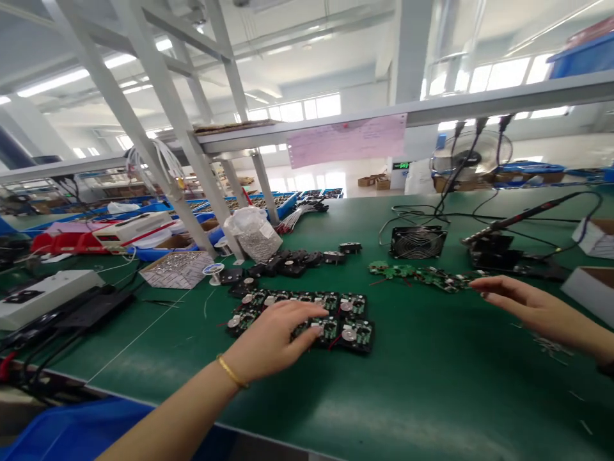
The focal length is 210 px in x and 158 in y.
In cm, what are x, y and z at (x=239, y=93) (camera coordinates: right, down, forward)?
(-22.2, -59.2, 65.1)

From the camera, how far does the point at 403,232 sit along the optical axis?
56.1cm

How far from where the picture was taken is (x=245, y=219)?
63.2cm

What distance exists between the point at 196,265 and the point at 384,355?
52.6 centimetres

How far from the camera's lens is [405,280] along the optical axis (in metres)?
0.500

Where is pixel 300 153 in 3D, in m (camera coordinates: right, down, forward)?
(-0.013, -0.214, 0.425)

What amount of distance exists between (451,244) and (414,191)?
9.131 ft

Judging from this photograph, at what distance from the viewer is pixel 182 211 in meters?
0.598

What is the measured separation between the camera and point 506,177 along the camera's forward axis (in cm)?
305.0

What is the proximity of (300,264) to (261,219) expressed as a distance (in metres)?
0.224

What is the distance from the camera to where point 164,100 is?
1.362 feet

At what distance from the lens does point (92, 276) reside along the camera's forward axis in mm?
627

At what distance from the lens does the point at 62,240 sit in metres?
0.929

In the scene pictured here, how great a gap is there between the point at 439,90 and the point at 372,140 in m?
0.147

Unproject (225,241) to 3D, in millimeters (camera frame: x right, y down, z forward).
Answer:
(-290, 52, 722)

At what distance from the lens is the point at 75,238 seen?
91.9 cm
